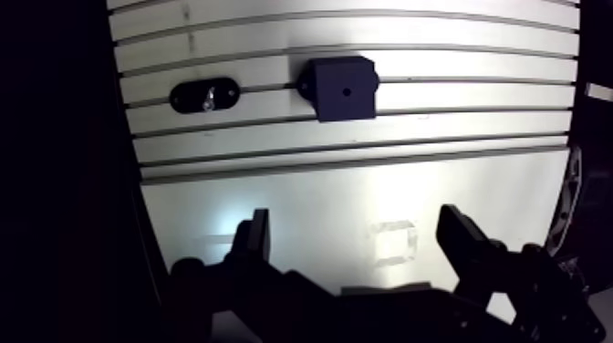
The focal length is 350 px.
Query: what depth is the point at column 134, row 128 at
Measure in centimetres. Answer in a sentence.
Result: In camera coordinates, the point at column 134, row 128 has a depth of 50.5 cm.
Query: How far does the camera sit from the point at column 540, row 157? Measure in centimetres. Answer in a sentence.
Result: The picture puts the point at column 540, row 157 at a depth of 53.5 cm.
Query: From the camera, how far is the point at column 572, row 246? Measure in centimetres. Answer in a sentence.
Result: Seen from the camera, the point at column 572, row 246 lies at a depth of 186.7 cm.
